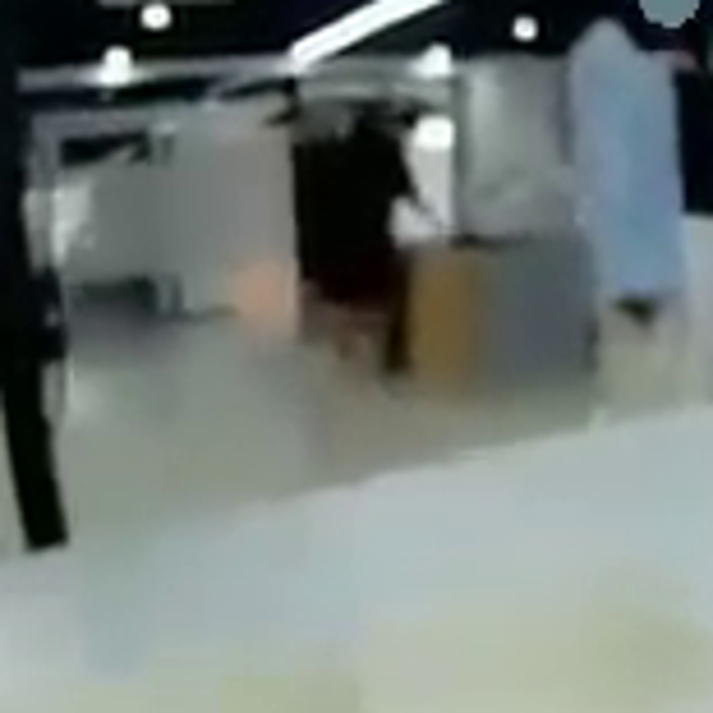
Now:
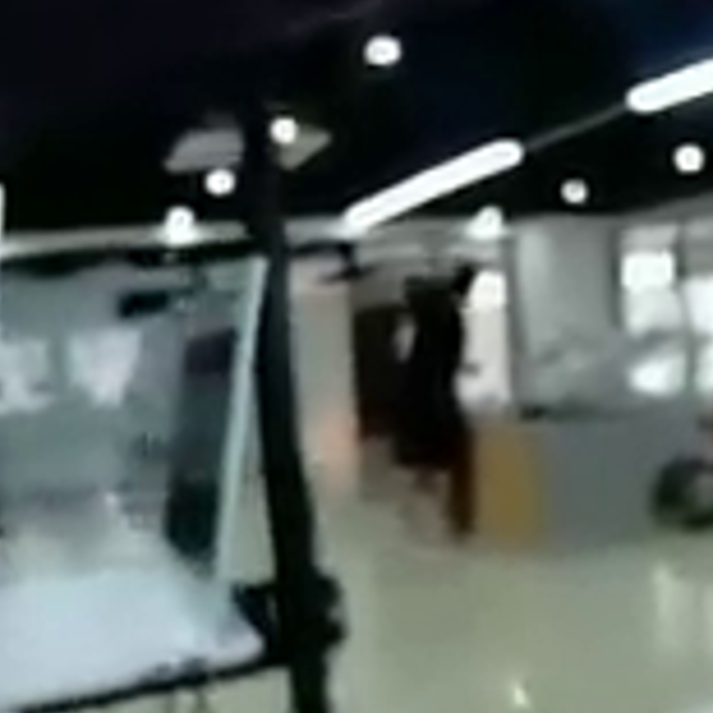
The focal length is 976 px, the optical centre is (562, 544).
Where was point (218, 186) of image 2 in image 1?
[154, 21]
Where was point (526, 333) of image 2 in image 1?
[470, 168]
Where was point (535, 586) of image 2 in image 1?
[467, 419]
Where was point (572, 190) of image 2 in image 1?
[523, 28]
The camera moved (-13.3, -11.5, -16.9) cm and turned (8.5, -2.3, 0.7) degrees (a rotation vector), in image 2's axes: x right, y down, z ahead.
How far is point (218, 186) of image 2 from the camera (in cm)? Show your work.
Match in image 1: (154, 21)
Lens distortion: too large to triangulate
Depth by eye ~ 551.6 cm
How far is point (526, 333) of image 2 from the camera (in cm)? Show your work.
Match in image 1: (470, 168)
Lens distortion: too large to triangulate
Depth by eye ~ 563.8 cm
